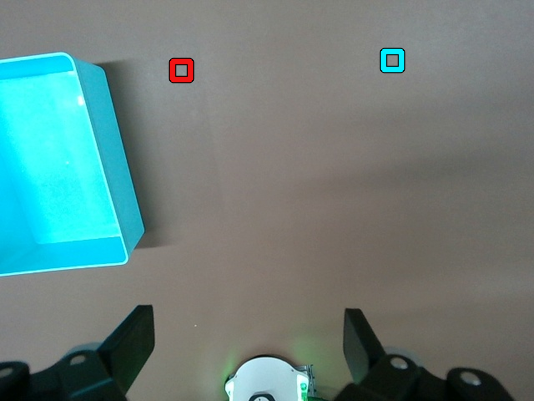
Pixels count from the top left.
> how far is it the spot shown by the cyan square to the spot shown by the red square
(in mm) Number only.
340
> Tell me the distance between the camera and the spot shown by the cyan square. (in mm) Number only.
514
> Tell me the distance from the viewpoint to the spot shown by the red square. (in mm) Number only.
523
